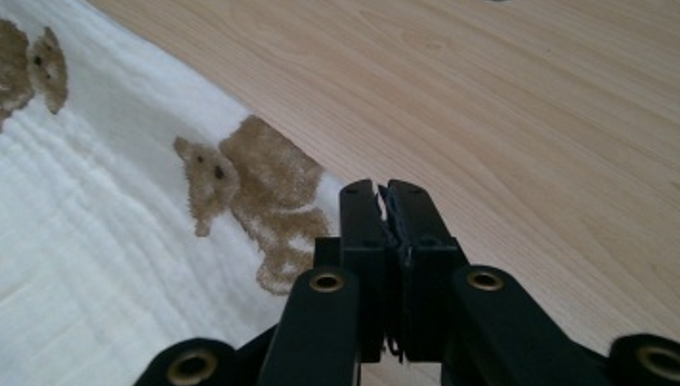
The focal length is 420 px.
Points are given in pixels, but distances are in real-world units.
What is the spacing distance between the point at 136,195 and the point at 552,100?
0.24 m

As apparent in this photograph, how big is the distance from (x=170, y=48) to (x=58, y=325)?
0.18 metres

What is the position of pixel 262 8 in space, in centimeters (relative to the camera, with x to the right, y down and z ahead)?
(-5.6, -13.3, 29.7)

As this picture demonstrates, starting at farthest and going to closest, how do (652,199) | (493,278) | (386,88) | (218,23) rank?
(218,23), (386,88), (652,199), (493,278)

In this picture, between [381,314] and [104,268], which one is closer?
[381,314]

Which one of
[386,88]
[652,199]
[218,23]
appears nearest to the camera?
[652,199]

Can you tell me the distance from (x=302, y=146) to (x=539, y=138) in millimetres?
131

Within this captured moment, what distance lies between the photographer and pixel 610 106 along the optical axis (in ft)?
0.80

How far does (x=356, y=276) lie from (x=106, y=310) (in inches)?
5.72

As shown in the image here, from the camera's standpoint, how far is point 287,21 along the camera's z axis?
11.35 inches

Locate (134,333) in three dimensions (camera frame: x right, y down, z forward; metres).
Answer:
(-0.082, 0.056, 0.167)

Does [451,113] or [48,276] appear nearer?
[48,276]

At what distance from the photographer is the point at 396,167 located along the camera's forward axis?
8.53 inches

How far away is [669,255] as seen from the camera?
0.19 meters

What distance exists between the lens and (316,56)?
0.876 feet

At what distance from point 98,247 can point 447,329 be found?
0.556ft

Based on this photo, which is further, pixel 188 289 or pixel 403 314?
pixel 188 289

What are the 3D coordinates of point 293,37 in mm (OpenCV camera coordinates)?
(-31, -105, 278)

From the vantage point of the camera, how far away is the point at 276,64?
0.26 meters

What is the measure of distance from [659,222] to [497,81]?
0.12 metres

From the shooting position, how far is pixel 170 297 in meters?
0.17

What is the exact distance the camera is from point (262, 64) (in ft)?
0.86

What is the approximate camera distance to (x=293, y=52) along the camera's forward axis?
0.883 feet
